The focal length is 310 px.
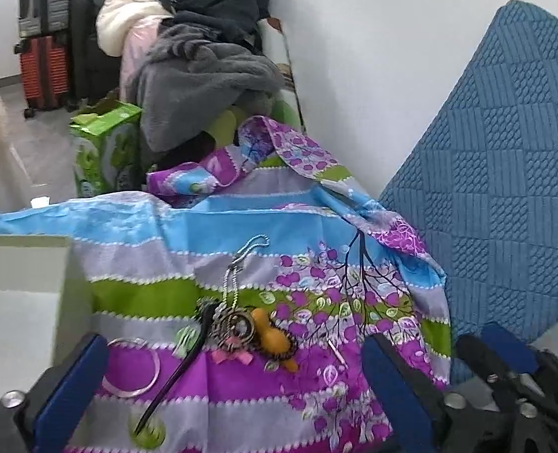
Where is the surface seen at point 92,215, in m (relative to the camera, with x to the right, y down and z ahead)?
(-0.251, -0.019, 0.361)

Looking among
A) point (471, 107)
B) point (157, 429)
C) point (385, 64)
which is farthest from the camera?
point (385, 64)

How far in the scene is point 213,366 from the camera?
291 millimetres

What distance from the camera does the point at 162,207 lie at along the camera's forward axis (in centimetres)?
42.1

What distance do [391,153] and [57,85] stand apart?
1.480 meters

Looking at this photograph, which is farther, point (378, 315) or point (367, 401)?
point (378, 315)

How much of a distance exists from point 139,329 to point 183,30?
720mm

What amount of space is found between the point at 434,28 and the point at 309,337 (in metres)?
0.565

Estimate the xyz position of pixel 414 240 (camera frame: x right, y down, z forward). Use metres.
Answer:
(0.215, 0.019, 0.449)

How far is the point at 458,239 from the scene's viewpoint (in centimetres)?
39.5

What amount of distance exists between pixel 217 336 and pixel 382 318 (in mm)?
239

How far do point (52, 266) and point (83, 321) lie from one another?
0.065 m

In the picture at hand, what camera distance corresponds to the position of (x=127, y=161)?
0.774 m

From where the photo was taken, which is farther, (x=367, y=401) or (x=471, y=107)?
(x=471, y=107)

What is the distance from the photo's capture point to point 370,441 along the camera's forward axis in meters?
0.282

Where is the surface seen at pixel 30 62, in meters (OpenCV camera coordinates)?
(-1.111, -0.814, 0.924)

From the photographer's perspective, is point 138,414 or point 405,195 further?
point 405,195

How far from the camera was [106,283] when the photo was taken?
12.11 inches

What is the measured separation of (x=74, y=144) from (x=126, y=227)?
0.455 meters

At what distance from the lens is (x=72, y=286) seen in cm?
21.5

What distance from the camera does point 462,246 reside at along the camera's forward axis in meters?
0.391

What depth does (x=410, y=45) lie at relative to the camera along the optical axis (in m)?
0.484

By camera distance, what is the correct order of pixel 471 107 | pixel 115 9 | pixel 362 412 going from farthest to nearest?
pixel 115 9
pixel 471 107
pixel 362 412
